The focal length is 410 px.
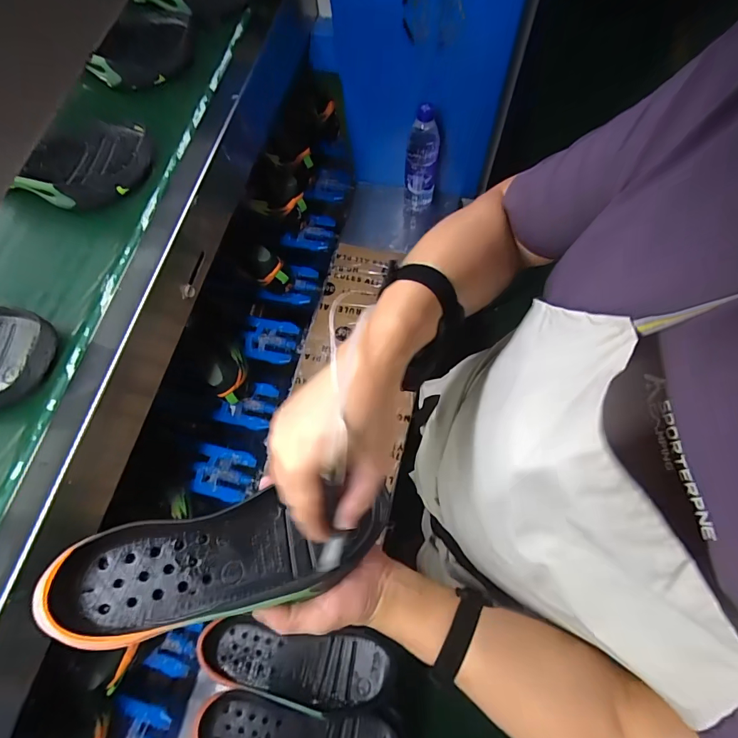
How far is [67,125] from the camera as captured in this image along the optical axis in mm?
489

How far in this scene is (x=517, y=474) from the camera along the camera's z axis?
0.824 feet

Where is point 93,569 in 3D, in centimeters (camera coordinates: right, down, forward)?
(-21.9, 15.9, 32.2)

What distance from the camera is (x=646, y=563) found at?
7.86 inches

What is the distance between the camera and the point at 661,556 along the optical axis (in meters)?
0.192

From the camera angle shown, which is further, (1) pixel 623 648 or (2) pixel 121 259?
(2) pixel 121 259

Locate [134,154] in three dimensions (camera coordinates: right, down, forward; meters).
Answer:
(-0.275, -0.251, 0.475)

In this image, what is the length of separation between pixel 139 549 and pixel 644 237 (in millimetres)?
425

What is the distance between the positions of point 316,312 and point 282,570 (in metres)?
0.604

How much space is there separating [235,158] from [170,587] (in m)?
0.983

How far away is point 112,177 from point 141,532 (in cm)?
39.3

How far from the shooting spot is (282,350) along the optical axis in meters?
0.891

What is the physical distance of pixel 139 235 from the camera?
462 mm

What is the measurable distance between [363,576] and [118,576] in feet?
0.680

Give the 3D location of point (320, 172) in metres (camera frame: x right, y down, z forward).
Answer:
(-0.130, -0.525, 1.084)

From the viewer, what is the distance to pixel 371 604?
38.3 centimetres

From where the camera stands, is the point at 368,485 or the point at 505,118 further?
the point at 505,118

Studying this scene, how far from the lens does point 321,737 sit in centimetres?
57.1

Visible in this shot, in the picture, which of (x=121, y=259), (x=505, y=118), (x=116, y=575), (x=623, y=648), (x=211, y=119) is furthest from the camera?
(x=505, y=118)

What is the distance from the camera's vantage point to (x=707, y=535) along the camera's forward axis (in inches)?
7.36

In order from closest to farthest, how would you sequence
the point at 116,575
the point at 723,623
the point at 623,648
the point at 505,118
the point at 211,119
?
1. the point at 723,623
2. the point at 623,648
3. the point at 116,575
4. the point at 211,119
5. the point at 505,118

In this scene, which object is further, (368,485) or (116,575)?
(116,575)

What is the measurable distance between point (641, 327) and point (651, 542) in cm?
10.4
